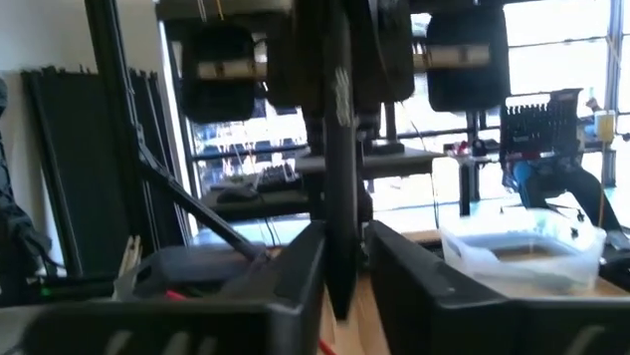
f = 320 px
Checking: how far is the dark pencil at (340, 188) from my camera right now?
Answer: 101 millimeters
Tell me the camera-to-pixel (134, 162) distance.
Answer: 530 millimeters
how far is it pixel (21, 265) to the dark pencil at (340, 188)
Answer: 726 millimeters
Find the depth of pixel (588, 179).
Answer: 2511 millimeters
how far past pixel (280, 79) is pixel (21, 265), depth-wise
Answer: 398 millimeters
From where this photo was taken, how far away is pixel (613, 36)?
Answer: 3375 millimeters
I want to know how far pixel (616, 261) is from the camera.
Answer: 460 millimeters
